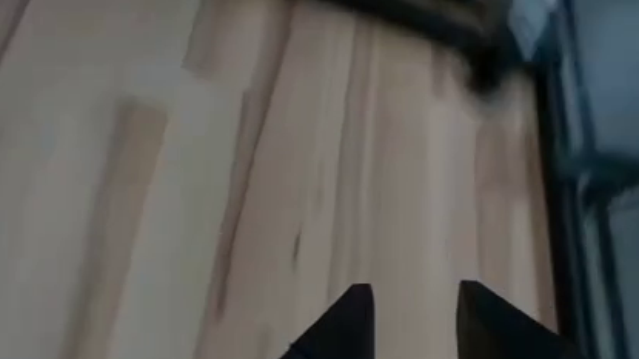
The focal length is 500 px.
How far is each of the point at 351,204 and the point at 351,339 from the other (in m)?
0.260

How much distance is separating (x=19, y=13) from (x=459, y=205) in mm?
308

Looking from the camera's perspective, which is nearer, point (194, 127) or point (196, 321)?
point (196, 321)

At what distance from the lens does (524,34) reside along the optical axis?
0.442 metres

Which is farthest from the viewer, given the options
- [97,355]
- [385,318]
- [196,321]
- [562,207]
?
[562,207]

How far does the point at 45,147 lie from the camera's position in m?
0.287

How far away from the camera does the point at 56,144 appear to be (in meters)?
0.290

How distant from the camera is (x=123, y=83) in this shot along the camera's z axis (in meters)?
0.318

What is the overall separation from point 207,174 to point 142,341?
0.337 ft

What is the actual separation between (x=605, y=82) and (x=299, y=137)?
199.3cm

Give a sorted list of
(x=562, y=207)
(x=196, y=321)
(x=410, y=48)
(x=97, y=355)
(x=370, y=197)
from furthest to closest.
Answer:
(x=410, y=48) > (x=562, y=207) > (x=370, y=197) > (x=196, y=321) > (x=97, y=355)

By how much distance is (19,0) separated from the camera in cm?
32.1

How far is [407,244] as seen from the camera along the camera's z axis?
33.4 cm

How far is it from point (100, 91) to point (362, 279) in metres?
0.194

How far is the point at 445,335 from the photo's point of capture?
0.314 meters

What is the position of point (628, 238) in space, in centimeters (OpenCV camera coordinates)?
(105.3, 19.8, 160.9)

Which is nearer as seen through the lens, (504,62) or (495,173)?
(495,173)

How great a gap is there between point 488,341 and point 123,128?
27.6 centimetres

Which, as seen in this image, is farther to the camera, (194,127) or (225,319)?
(194,127)

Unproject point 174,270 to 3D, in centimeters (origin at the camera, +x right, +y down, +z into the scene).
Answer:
(-7.9, 5.1, 27.9)

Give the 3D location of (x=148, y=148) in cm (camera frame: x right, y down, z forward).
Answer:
(-10.0, -1.7, 30.6)

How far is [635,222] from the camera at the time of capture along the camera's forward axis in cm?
165.0

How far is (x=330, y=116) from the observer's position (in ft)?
1.178
